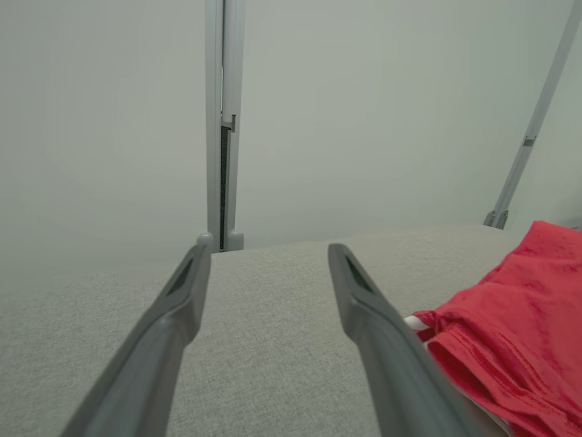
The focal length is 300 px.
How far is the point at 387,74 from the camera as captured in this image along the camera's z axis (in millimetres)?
722

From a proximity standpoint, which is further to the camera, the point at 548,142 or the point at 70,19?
the point at 548,142

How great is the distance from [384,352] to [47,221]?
66.6 cm

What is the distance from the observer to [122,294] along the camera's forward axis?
27.6 cm

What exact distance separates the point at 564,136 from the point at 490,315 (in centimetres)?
120.4

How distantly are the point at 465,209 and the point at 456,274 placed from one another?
2.593 feet

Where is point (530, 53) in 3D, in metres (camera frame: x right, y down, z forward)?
(0.707, -0.488, 0.895)

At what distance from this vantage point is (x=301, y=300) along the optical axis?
0.289 meters

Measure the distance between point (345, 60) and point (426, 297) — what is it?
54.8 centimetres

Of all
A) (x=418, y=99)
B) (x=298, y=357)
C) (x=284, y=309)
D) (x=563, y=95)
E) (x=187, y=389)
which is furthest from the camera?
(x=563, y=95)

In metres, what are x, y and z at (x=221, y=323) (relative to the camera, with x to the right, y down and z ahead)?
(-0.059, 0.090, 0.247)

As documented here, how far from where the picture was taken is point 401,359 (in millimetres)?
65

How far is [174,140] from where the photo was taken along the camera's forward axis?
57.6cm

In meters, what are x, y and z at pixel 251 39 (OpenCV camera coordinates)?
(-0.074, -0.337, 0.568)

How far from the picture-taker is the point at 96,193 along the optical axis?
21.61 inches

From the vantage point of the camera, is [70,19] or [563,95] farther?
[563,95]

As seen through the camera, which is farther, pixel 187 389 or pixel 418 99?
pixel 418 99

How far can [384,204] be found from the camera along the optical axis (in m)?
0.884

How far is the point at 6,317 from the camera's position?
231 mm

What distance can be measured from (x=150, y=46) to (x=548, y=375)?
0.653 metres

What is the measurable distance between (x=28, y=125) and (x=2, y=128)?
38 mm

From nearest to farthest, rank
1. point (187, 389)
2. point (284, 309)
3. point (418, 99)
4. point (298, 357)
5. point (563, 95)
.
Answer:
point (187, 389) → point (298, 357) → point (284, 309) → point (418, 99) → point (563, 95)

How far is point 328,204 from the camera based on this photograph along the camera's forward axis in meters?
0.798
